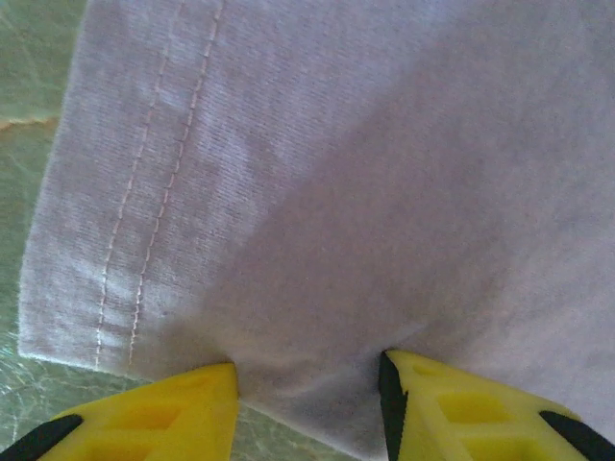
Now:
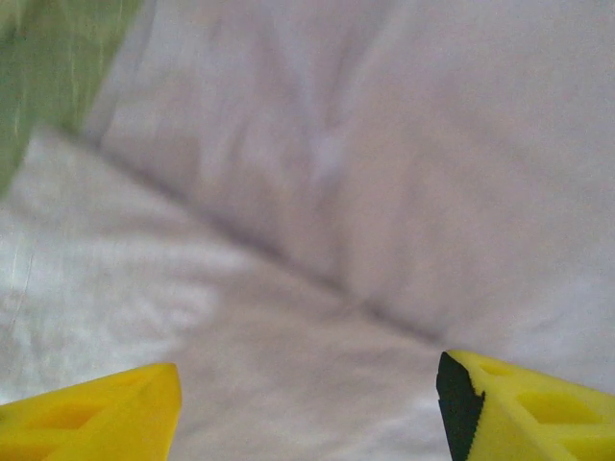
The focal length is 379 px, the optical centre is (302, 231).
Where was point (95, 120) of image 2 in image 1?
out of view
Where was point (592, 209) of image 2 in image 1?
out of view
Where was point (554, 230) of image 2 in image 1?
out of view
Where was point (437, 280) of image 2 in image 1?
out of view
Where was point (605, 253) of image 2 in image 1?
out of view
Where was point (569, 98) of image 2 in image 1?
out of view
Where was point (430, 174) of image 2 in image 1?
out of view
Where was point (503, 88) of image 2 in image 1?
out of view
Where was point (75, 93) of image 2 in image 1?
out of view
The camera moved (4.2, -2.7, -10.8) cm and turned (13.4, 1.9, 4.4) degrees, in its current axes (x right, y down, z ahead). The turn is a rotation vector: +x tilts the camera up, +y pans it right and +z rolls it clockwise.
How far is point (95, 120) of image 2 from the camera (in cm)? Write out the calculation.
Match in image 1: out of view, so can't triangulate
Depth ~ 16.8 cm
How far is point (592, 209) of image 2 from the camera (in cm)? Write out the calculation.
Match in image 1: out of view, so can't triangulate
Depth ~ 17.6 cm
